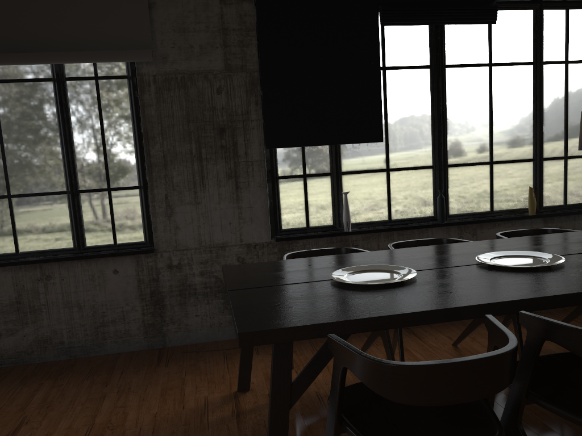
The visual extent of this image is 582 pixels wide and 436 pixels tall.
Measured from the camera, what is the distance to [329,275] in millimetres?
3242

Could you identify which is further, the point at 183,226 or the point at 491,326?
the point at 183,226

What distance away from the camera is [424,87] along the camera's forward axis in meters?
5.26

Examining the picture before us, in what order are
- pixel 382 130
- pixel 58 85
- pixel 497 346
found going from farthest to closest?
pixel 382 130 > pixel 58 85 > pixel 497 346

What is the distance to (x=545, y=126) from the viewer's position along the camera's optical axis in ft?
18.2

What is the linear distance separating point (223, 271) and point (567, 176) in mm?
4262

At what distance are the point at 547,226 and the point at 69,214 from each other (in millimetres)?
5033

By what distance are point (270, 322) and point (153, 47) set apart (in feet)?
11.0

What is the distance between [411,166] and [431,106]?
66 centimetres

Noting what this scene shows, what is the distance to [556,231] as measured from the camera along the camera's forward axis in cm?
457

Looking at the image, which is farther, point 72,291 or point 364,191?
point 364,191

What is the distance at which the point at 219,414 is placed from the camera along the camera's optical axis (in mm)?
3566

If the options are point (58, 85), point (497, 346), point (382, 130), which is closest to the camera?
point (497, 346)

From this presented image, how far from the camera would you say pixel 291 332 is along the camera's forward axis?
2258 mm

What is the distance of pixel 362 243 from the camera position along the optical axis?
524cm

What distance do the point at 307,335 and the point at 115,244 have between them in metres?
3.19

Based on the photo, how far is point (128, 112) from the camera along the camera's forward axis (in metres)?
4.77

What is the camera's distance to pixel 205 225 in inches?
194

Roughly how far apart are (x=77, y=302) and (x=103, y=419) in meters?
1.55

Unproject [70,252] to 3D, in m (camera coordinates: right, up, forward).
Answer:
(-2.11, -0.17, 4.81)

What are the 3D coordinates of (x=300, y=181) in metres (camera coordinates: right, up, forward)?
(0.10, 0.54, 5.15)

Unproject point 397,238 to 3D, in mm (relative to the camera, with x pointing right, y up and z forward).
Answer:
(1122, -47, 5304)
